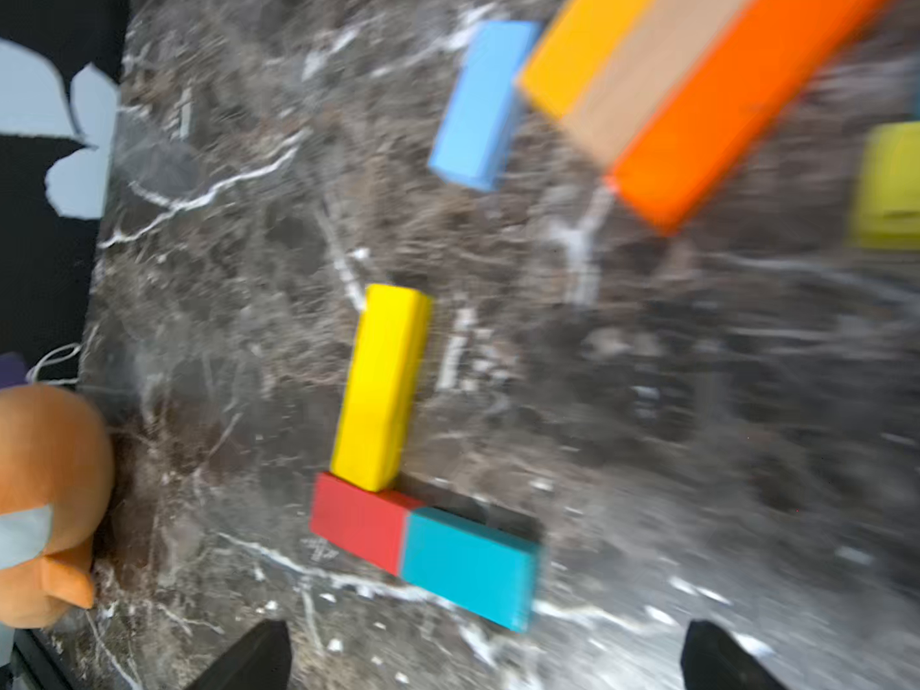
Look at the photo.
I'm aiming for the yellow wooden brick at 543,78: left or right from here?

right

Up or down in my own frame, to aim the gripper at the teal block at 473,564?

down

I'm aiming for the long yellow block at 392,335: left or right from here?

left

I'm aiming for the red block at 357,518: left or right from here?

left

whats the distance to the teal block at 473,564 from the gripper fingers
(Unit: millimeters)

around 82 millimeters

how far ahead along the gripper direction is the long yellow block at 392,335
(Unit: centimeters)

around 13.0 centimeters

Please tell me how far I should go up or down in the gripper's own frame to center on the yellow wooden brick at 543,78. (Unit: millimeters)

113 millimeters up

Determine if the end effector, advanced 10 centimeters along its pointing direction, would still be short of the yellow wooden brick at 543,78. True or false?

true

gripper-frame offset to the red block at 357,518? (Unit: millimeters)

61 millimeters left, 58 millimeters down and 98 millimeters forward

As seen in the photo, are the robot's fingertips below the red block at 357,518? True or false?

true

